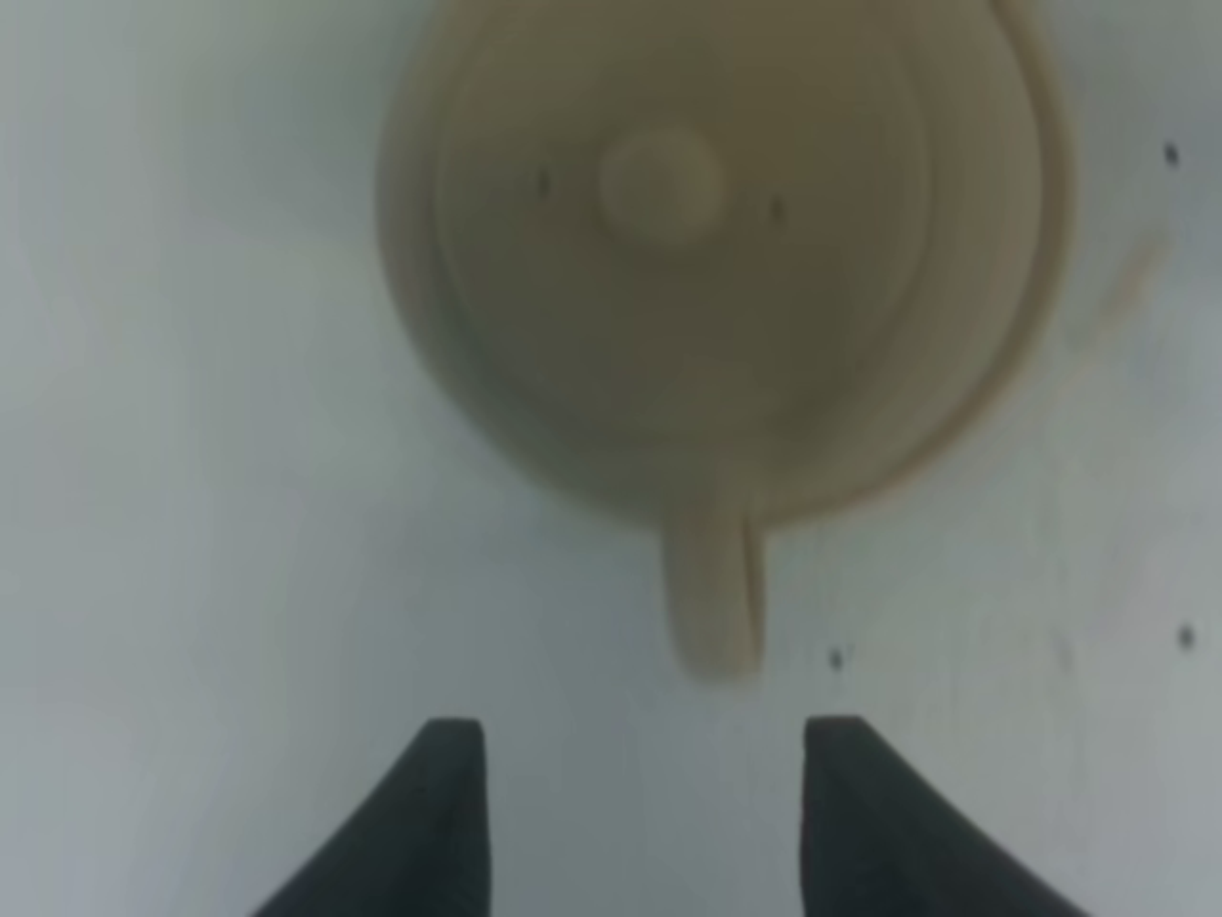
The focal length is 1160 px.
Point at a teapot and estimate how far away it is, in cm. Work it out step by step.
Location: (707, 247)
Edges: (413, 340), (1024, 340)
Size in pixels = 1024 − 413 = 611 px
Physical size ≈ 10.8 cm
Depth = focal length × physical size / size in pixels = 1160 × 10.8 / 611 = 20.5 cm
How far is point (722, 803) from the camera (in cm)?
21.9
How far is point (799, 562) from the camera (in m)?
0.209
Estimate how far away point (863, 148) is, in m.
0.198
